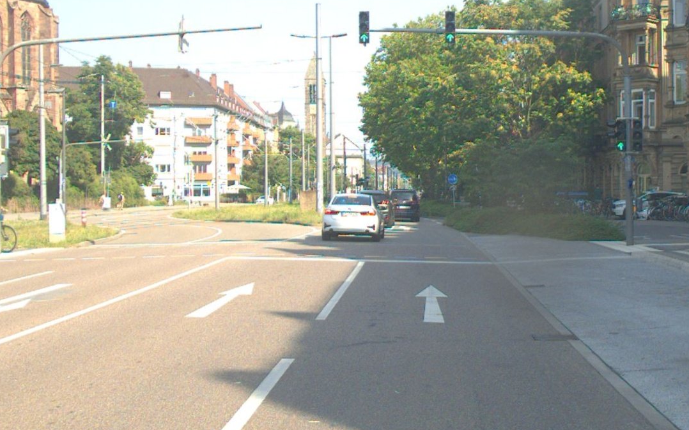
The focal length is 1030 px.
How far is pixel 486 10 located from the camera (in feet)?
219

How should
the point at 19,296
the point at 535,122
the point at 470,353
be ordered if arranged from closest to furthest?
1. the point at 470,353
2. the point at 19,296
3. the point at 535,122

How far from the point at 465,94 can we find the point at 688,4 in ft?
82.2

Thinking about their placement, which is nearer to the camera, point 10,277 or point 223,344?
point 223,344

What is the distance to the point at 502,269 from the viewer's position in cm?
2025

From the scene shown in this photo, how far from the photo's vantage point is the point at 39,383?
837 cm

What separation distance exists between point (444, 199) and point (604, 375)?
60.4 m

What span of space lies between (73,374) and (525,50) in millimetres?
59319

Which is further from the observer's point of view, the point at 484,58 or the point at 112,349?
the point at 484,58

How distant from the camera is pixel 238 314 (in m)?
13.0

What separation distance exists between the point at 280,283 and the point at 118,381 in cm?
863

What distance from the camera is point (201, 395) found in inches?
317

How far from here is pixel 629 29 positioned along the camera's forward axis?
212ft

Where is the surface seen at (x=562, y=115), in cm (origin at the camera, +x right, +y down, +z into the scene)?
(1408, -615, 6595)

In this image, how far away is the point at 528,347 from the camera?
34.3 ft

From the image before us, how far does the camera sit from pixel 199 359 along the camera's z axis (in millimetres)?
9694

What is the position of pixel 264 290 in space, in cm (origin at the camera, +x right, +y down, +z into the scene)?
(-123, 111, 1614)

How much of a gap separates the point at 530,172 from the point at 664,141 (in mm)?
28646

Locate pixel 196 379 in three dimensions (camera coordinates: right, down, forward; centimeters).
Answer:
(-120, 127, 852)

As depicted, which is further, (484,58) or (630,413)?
(484,58)

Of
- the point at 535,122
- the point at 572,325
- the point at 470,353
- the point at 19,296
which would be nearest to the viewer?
the point at 470,353

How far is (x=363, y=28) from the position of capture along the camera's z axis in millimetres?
27034

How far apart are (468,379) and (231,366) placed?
214 cm
